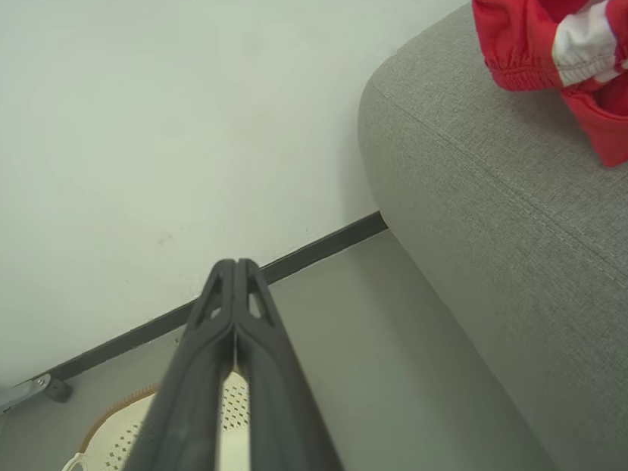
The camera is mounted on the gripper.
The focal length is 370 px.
Q: Tell me the distance between the camera and pixel (7, 1). Answer in mm. No need to be exact.
A: Depth: 400 millimetres.
Q: Along the viewing direction, how far away is pixel (604, 254) in mm? No need to be exact.
A: 205 millimetres, roughly.
Q: Estimate the depth separation of pixel (440, 381) relative to pixel (509, 276). Answer in mm. No need to be exact.
A: By about 248 millimetres.
